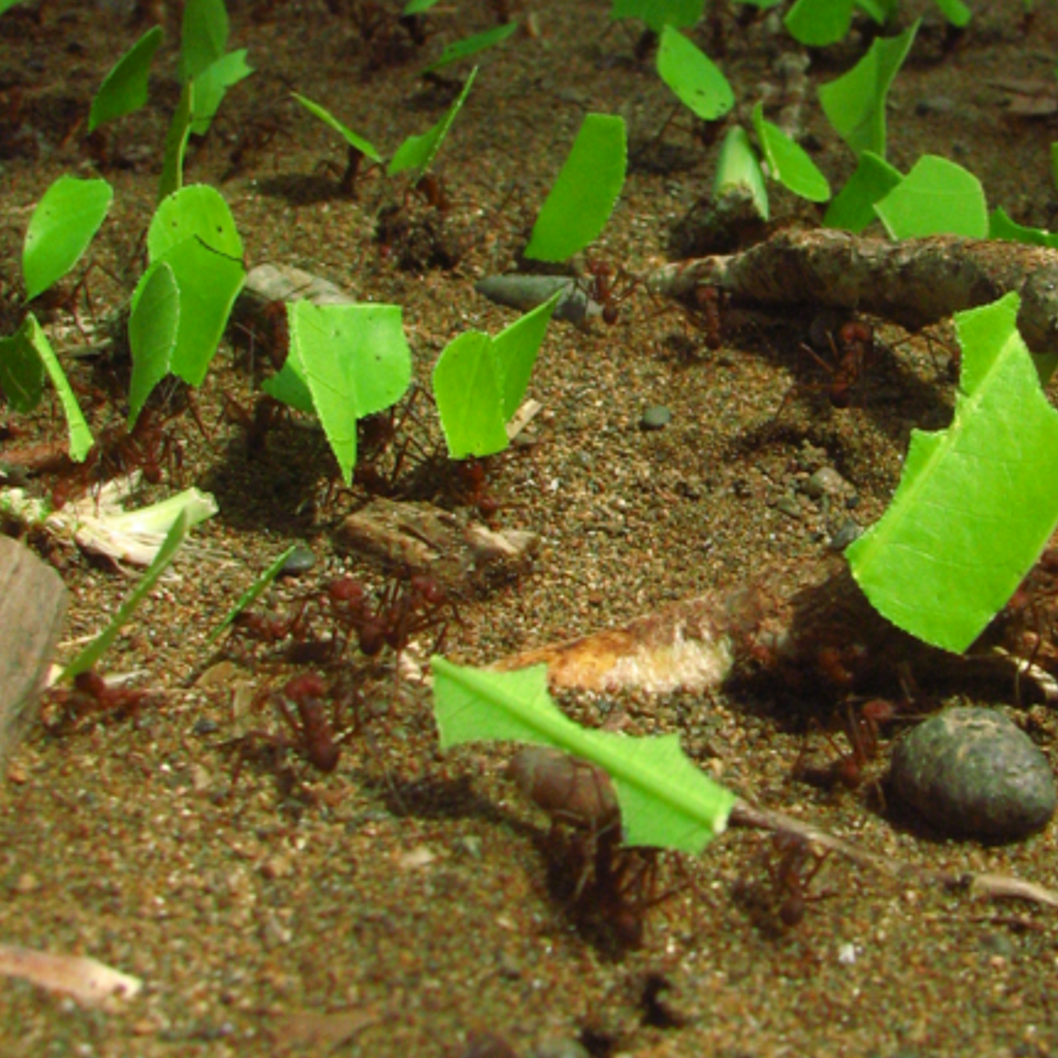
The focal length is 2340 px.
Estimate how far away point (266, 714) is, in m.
0.16
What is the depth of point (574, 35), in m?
0.25
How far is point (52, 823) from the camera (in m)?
0.15
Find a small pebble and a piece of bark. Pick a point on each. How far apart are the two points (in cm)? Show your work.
Small pebble: pixel (973, 776), depth ≈ 15.7 cm
Piece of bark: pixel (953, 286), depth ≈ 19.0 cm
Difference across the image ≈ 3.3 cm
Depth difference = 19.0 - 15.7 = 3.3 cm
Total distance = √(difference across the image² + depth difference²) = √(3.3² + 3.3²) = 4.7 cm
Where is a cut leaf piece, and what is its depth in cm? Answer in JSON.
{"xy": [975, 493], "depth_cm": 16.0}
